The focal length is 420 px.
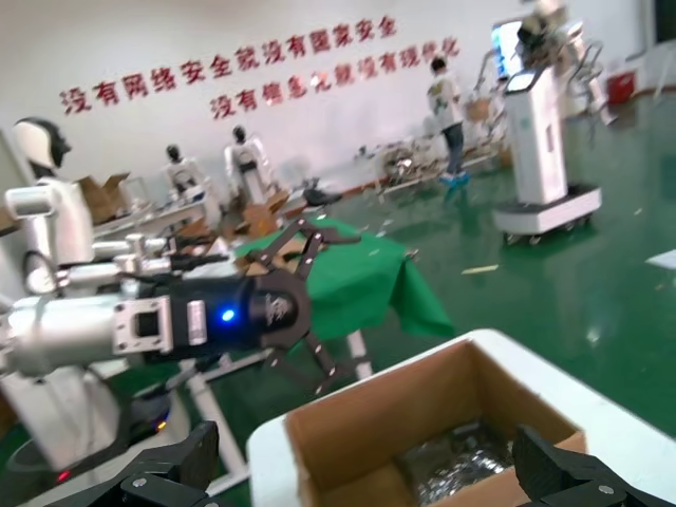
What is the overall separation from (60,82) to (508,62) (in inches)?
237.67

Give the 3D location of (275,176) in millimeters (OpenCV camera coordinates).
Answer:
(-924, -1127, 5888)

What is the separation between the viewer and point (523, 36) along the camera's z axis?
292.6cm

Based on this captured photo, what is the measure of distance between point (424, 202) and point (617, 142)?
2.431 m

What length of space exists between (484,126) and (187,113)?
3.922 meters

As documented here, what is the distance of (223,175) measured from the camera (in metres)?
5.637

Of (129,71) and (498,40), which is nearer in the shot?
(129,71)

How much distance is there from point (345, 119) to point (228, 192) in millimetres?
1998

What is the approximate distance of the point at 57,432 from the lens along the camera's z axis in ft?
5.050

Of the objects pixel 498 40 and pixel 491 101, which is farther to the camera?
pixel 498 40

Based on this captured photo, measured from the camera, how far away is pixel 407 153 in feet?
19.146

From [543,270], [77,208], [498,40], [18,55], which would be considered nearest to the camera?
[77,208]

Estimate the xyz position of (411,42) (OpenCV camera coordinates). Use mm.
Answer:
(1022, -3067, 5906)

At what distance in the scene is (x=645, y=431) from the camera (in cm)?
60.4

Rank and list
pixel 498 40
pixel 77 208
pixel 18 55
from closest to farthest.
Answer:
pixel 77 208 < pixel 18 55 < pixel 498 40

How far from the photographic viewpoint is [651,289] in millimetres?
2112

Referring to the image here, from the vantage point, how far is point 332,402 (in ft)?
2.047

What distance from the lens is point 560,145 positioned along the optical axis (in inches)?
115.21

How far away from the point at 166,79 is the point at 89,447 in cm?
479.8

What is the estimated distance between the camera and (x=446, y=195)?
199.19 inches

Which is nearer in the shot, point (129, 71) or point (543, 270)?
point (543, 270)

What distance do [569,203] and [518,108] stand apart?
2.555 ft

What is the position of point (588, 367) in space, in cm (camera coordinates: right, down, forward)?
(104.5, 46.6, 172.4)
